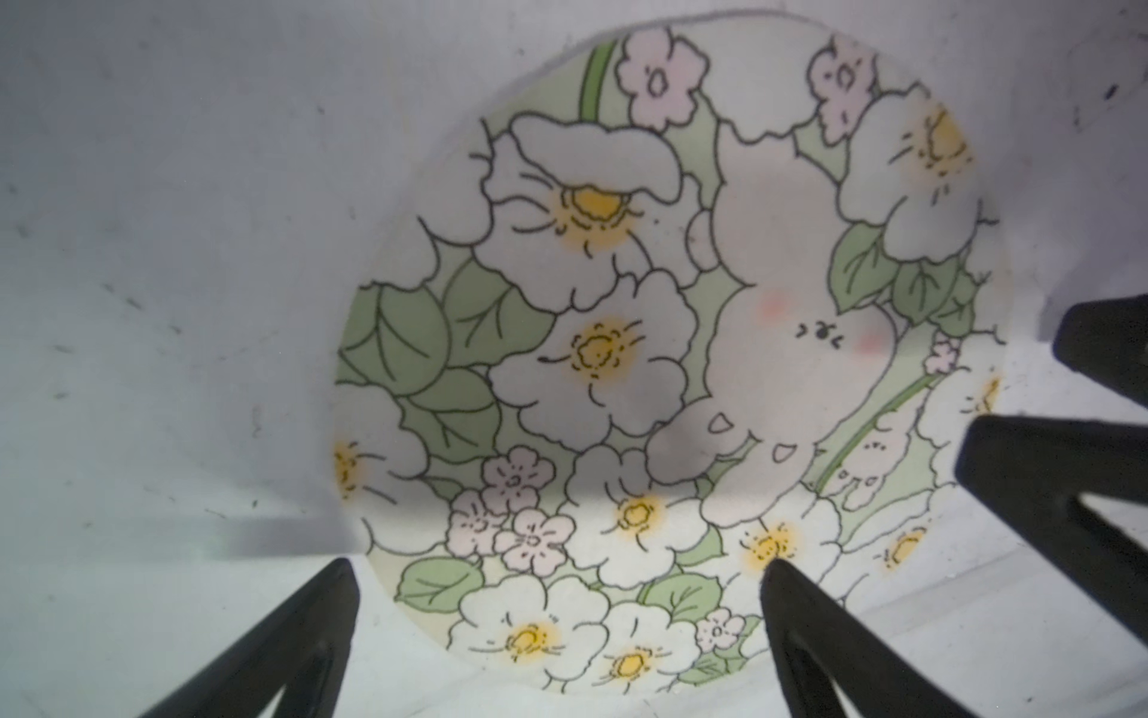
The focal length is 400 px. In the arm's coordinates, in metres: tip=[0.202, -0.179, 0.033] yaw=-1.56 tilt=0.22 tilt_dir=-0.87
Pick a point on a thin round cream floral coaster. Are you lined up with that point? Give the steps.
Thin round cream floral coaster: pixel (620, 341)
Spot straight below the gripper: (558, 533)
Offset right in the image ≈ 0.016 m
Offset up in the image ≈ 0.051 m
Image right, in the arm's axes = (cos(yaw), sin(yaw)) = (cos(-1.56), sin(-1.56)) = (0.011, -1.000)
Image up, in the arm's axes = (-sin(yaw), cos(yaw)) = (1.000, 0.011)
Move = offset right × image right + offset up × image up = 0.016 × (0.011, -1.000) + 0.051 × (1.000, 0.011) = (0.051, -0.015) m
Target = tip + move = (0.202, -0.179) + (0.051, -0.015) = (0.253, -0.194) m
Distance to move = √(0.051² + (-0.015)²) = 0.053 m
Lined up (within 0.02 m)? 0.053 ≥ 0.02, so no
